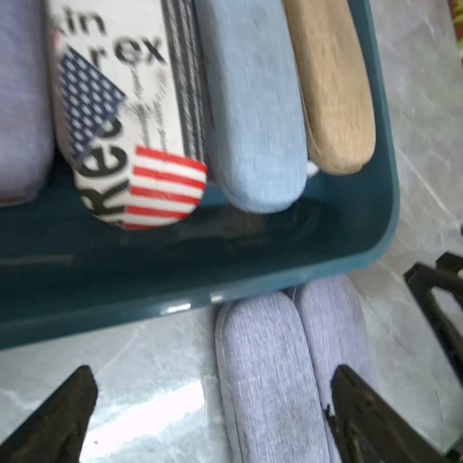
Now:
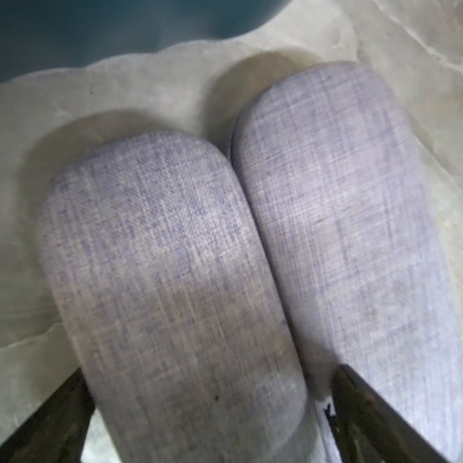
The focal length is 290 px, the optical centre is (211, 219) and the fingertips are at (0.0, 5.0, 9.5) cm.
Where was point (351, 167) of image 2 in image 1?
[342, 316]
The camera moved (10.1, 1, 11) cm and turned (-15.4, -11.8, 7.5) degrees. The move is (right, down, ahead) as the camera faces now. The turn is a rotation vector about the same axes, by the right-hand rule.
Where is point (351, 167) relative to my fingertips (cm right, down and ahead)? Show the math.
Match in image 1: (342, 316)
Lens distortion: small
Corrected for the turn = (342, 316) rotated by (15.4, 11.8, -7.5) degrees = (422, 218)
Parallax in x = 422 - 351 = 71 px
Pixels from centre = 422 - 211 = 211 px
Depth = (focal length * move right - pixels from centre * move ahead) / parallax = (290 * 10.1 - 211 * 11) / 71 = (2929 - 2321) / 71 = 608 / 71 = 8.6 cm
Right of the camera = (x - centre x) * depth / focal length = (351 - 211) * 8.6 / 290 = 4.2 cm
Down from the camera = (y - centre y) * depth / focal length = (167 - 219) * 8.6 / 290 = -1.5 cm
Offset = (right, down, depth) - fingertips = (4.2, -1.5, 8.6) - (0.0, 5.0, 9.5) = (4.2, -6.5, -0.9) cm
Between the fingers? no
